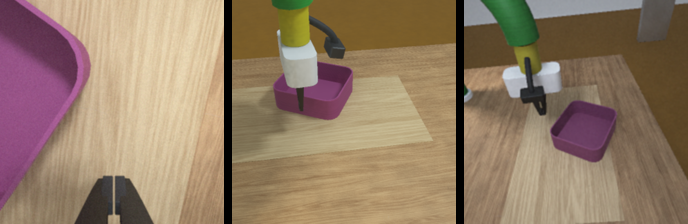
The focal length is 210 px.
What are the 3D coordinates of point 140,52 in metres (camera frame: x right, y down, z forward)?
(0.024, -0.050, 0.179)

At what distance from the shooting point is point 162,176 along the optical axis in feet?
0.68

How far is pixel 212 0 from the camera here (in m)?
0.17

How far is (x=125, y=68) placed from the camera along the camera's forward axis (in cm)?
18.2

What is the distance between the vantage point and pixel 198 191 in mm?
213

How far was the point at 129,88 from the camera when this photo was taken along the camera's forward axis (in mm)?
186

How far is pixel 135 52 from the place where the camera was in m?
0.18

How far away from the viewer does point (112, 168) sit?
20.4 centimetres

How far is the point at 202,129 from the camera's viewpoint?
198mm

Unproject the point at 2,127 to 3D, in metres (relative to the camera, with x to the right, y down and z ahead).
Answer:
(-0.097, 0.014, 0.188)

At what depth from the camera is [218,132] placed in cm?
19.9

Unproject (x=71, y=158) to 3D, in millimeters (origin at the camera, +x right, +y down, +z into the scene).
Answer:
(-39, 44, 200)
